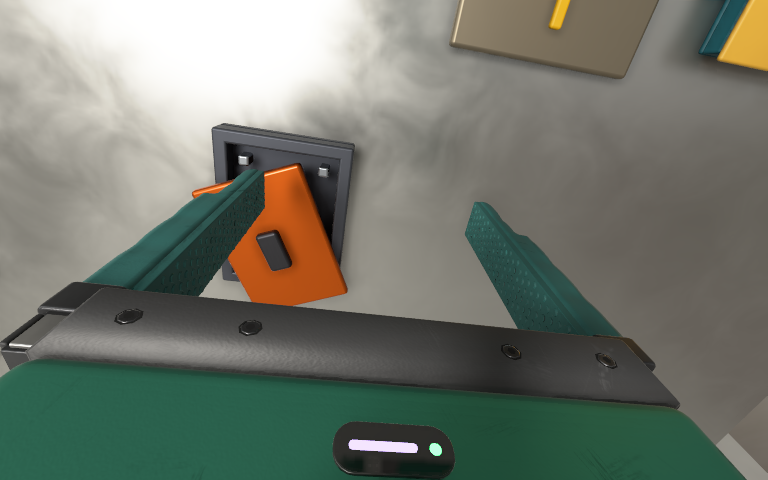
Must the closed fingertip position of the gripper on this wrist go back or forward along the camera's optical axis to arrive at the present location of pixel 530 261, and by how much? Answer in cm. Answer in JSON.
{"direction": "back", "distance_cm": 6.3}

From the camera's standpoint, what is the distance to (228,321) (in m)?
0.07

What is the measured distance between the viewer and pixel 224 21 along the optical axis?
0.22m

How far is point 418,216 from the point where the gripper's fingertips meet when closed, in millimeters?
91

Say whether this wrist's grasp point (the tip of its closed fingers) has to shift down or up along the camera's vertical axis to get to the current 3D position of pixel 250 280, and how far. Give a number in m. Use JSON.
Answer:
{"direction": "down", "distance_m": 0.057}

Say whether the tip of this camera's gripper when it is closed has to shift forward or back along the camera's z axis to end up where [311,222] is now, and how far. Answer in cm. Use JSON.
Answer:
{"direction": "forward", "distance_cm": 4.9}

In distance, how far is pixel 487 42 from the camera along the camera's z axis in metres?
0.22

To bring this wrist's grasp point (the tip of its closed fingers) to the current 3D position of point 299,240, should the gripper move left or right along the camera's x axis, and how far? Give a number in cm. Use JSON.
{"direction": "left", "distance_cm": 5.9}

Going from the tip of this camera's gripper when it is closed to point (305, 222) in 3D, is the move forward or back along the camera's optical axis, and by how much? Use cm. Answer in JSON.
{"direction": "forward", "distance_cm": 4.8}

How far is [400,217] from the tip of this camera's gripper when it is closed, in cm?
8.6

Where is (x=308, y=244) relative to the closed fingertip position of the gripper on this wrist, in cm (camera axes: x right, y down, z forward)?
(-5.2, 2.6, 5.7)

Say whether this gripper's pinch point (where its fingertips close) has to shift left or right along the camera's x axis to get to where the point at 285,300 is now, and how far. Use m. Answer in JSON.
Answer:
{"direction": "left", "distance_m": 0.078}

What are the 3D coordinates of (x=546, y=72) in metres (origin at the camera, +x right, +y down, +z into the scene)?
(0.118, -0.122, 0.240)

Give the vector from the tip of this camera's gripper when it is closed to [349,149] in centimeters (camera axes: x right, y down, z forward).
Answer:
(-1.7, -4.3, 3.2)

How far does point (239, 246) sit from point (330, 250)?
0.236 ft

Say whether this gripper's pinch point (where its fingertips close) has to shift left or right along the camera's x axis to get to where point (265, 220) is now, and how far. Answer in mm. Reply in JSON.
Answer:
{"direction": "left", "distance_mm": 83}

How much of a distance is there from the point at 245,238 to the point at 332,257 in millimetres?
70

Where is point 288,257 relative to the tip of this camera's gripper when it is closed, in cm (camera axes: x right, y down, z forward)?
(-6.8, 3.6, 5.6)

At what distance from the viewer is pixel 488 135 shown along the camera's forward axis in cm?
25.9

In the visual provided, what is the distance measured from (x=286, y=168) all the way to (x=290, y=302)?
0.12 m
